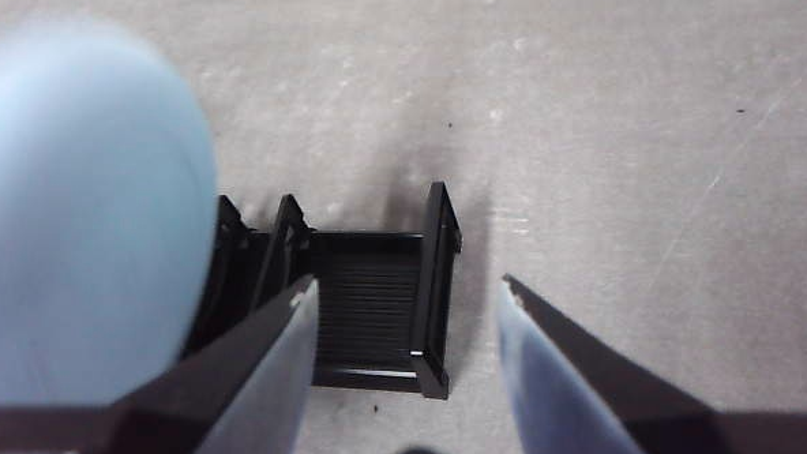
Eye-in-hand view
Query: the rack located at (x=371, y=304) relative to the jaws, all three axes please
[a] left by 27 millimetres, down by 178 millimetres and forward by 266 millimetres [b] right by 27 millimetres, down by 178 millimetres and forward by 266 millimetres [c] right by 27 millimetres, up by 178 millimetres and forward by 266 millimetres [d] left by 27 millimetres, up by 178 millimetres and forward by 266 millimetres
Result: [a] left by 27 millimetres, down by 178 millimetres and forward by 266 millimetres
Query: Teleop check — nudging the hand 60 millimetres forward, would it still be short of the blue plate located at (x=78, y=216)?
[a] No [b] Yes
Result: [b] Yes
Query: Please say if the blue plate located at (x=78, y=216) is on the left or right of the tool.
[a] left [b] right
Result: [a] left
